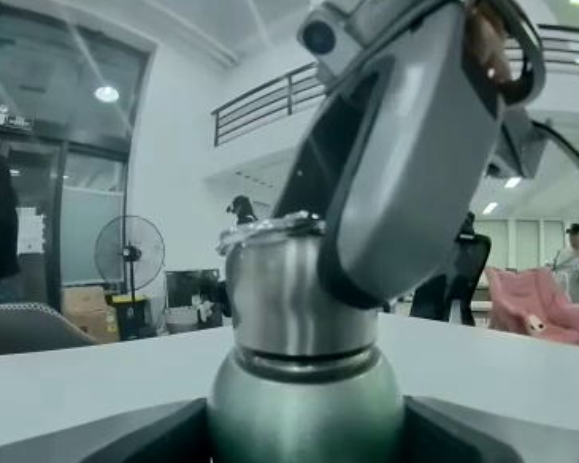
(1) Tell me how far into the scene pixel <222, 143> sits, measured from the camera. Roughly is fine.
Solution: 3.8 meters
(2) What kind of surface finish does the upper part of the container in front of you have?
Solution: Shiny, brushed metallic
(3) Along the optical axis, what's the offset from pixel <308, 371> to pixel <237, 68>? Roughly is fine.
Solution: 3.9 meters
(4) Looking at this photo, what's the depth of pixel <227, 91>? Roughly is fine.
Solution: 4.0 meters
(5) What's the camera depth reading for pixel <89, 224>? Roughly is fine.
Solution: 2.7 meters
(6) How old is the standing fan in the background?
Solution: I can't tell the fan's age from this photo.
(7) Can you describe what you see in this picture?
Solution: A metallic cup with a green-tinted lower part is close in front of me at a white table, with a grey robot arm behind it and a room with a standing fan, boxes, chairs and an upper-level railing in the background.
